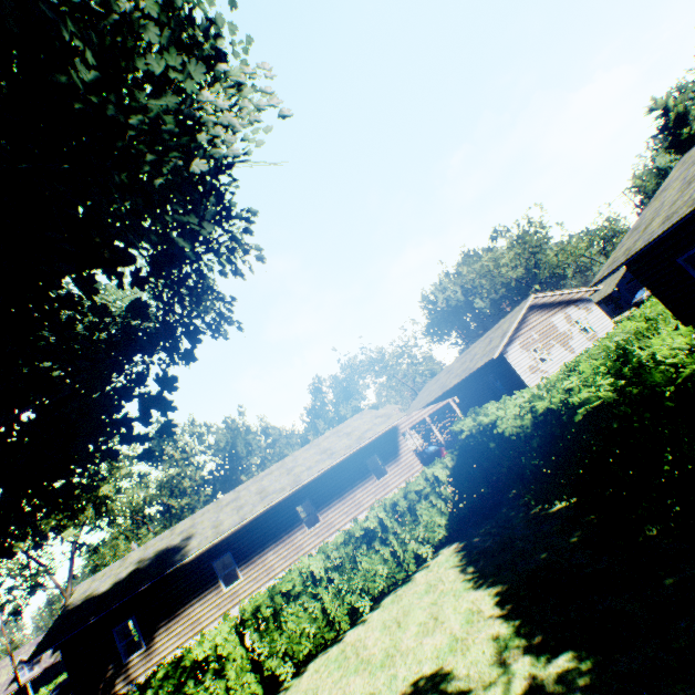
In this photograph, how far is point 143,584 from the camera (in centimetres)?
1704

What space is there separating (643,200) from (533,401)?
9982 cm

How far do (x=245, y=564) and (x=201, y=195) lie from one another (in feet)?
60.9

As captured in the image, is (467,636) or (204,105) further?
(204,105)

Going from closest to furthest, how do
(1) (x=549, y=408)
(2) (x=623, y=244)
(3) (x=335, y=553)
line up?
(1) (x=549, y=408) < (3) (x=335, y=553) < (2) (x=623, y=244)

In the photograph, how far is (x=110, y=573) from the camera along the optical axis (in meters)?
20.7

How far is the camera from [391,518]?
11.7 metres

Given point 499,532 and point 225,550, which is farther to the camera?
point 225,550

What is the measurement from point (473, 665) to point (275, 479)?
60.0 ft

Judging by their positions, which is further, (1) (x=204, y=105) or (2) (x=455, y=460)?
(2) (x=455, y=460)

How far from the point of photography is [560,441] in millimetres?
7277

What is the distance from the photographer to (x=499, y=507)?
12069mm

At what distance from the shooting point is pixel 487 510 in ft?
40.9

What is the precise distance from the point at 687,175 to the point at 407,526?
15.1m

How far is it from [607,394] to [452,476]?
26.5 feet

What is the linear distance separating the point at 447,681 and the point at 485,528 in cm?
565

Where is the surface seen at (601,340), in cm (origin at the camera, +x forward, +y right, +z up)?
(1687, 1206, 33)

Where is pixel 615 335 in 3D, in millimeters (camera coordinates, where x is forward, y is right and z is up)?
(17231, 13020, 549)

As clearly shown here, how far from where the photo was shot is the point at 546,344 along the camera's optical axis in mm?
25502

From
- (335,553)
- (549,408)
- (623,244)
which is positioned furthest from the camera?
(623,244)

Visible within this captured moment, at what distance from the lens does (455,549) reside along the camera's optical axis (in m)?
11.1

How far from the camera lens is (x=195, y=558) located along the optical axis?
18.9m

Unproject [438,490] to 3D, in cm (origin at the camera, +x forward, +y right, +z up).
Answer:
(1225, 315, -496)
